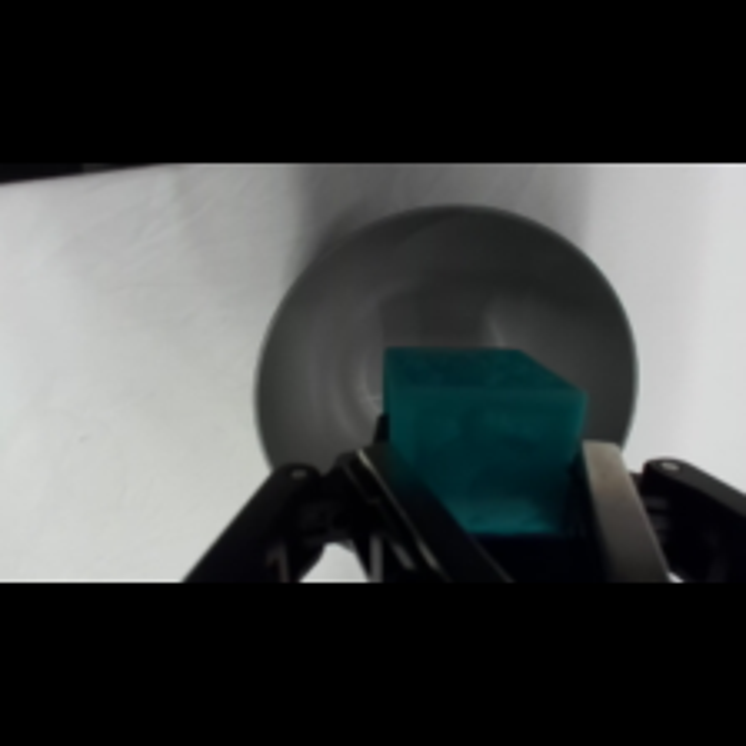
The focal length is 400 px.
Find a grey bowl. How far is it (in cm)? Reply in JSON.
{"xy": [444, 274], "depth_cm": 22.5}
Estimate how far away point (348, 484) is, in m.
0.108
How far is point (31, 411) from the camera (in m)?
0.247
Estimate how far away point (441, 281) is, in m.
0.227
